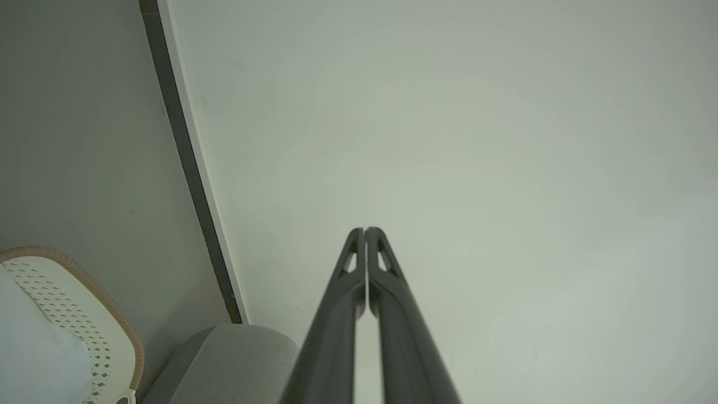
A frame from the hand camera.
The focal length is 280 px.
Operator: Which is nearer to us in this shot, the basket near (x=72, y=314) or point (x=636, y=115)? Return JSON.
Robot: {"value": "basket near (x=72, y=314)"}
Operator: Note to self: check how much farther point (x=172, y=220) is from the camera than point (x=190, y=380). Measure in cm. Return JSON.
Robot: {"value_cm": 11.8}
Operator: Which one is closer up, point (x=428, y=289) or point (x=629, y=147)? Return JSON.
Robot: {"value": "point (x=629, y=147)"}
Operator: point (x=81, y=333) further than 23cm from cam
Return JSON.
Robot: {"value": true}
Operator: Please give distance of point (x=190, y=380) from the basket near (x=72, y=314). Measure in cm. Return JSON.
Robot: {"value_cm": 30.5}
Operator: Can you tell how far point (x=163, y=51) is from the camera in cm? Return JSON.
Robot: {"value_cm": 58.5}
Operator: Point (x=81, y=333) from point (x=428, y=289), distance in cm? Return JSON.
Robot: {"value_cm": 83.3}
